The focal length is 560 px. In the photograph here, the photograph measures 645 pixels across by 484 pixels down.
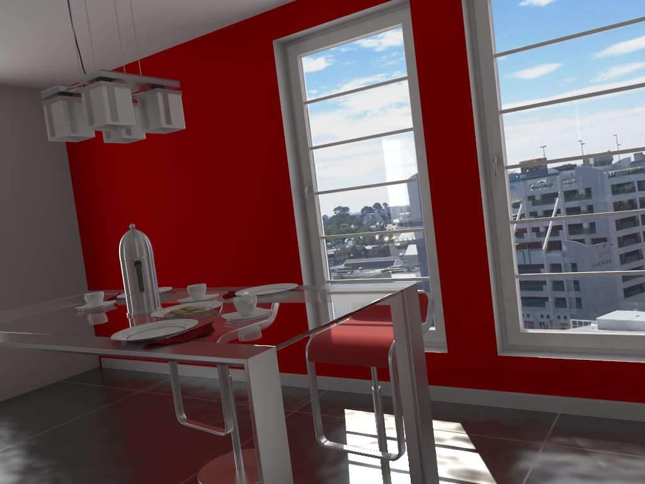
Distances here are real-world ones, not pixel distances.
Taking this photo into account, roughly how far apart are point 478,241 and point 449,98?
2.70 feet

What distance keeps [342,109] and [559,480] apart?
2.45 meters

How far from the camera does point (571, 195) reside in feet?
9.77

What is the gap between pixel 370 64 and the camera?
11.6ft

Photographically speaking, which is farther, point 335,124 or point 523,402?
point 335,124

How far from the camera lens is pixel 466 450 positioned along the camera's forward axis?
8.94 ft

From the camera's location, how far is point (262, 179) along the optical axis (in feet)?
13.0

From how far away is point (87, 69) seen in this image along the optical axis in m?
4.59

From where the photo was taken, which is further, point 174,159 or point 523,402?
point 174,159

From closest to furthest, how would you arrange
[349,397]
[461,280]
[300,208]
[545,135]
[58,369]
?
[545,135]
[461,280]
[349,397]
[300,208]
[58,369]

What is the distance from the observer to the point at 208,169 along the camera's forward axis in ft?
13.9

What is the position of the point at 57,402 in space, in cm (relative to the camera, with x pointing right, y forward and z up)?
(-205, 433, -124)

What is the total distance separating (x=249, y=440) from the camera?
316 cm

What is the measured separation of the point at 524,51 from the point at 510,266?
118 centimetres

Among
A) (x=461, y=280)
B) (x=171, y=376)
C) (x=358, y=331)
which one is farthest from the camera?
(x=461, y=280)

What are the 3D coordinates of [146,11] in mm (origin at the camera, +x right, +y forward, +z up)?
(-1103, 3498, 1442)

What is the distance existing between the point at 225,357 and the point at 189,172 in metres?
3.43

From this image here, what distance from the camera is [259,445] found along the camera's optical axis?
1079 mm

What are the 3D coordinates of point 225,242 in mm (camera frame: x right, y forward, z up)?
(-730, 4218, -2)

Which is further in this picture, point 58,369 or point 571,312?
point 58,369

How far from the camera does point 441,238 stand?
328 cm

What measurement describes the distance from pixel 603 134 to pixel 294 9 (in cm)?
203

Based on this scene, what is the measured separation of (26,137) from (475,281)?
4.00 meters
